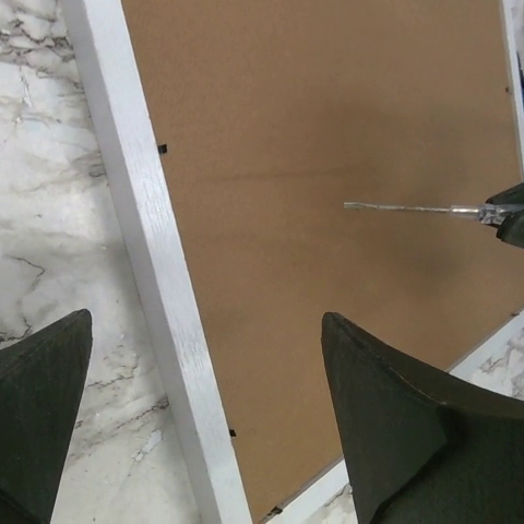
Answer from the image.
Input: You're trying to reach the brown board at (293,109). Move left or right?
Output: right
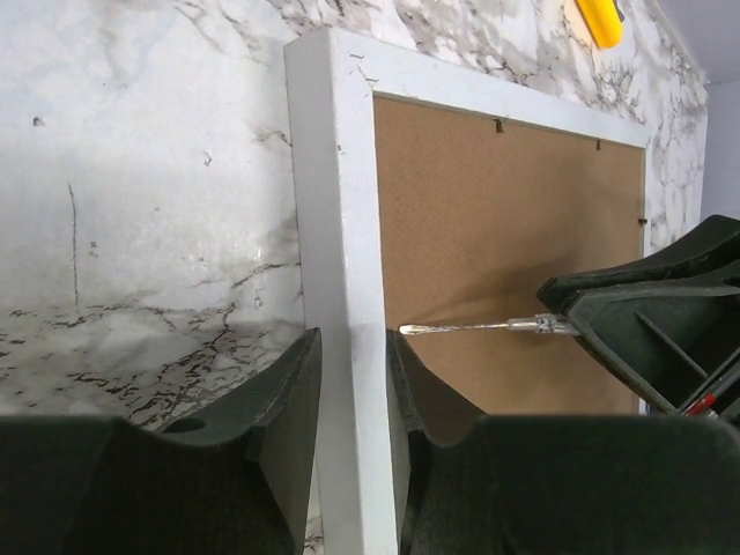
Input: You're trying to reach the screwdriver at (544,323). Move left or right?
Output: right
